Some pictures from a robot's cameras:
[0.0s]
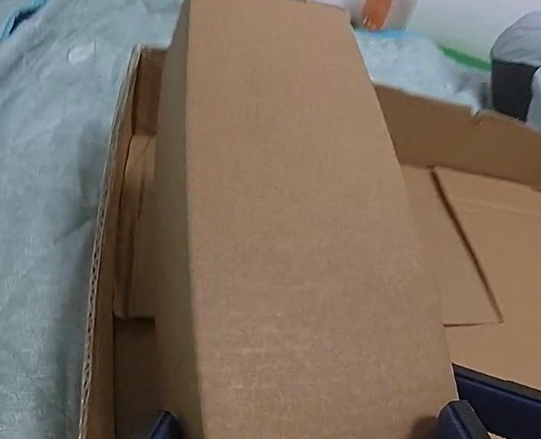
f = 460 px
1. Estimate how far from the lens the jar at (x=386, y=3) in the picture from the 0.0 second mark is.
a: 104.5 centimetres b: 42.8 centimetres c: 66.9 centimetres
c
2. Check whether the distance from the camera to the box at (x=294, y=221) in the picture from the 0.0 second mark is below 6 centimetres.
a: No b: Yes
a
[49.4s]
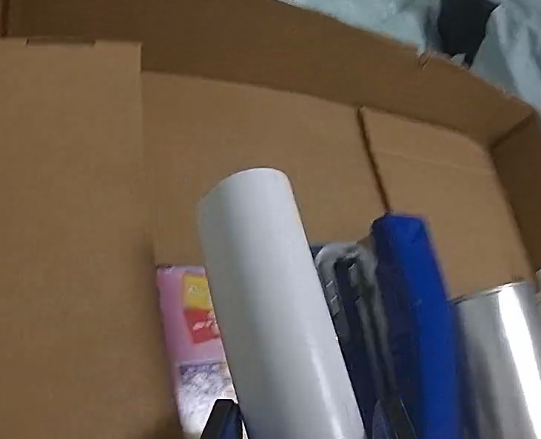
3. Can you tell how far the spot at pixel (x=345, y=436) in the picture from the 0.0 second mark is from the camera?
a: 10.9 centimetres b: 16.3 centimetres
a
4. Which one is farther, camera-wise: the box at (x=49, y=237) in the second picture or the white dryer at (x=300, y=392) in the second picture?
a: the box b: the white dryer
a
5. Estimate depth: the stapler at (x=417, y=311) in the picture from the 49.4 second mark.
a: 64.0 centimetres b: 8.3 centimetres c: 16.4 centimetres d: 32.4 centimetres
c
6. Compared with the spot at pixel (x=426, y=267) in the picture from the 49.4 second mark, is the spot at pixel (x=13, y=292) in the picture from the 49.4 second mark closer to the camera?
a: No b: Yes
b
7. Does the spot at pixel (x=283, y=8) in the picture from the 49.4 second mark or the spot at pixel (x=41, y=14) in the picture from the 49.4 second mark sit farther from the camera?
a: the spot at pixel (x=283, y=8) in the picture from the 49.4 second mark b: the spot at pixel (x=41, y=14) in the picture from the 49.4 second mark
a
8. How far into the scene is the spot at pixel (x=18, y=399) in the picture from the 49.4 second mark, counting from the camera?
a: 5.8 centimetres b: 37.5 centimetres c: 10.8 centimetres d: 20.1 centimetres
c
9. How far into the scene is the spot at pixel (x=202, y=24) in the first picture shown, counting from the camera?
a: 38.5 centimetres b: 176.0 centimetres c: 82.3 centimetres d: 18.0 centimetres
d
